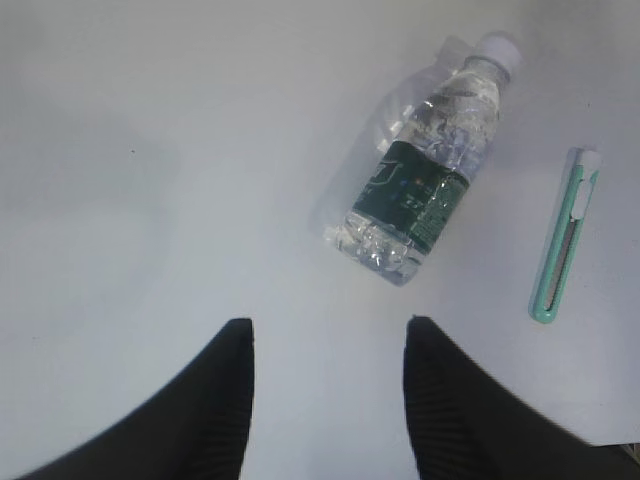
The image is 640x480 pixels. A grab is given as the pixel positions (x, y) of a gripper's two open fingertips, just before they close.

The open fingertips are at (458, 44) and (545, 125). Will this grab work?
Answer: No

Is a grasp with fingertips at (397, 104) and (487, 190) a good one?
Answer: Yes

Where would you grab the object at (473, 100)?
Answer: [[386, 123], [486, 184]]

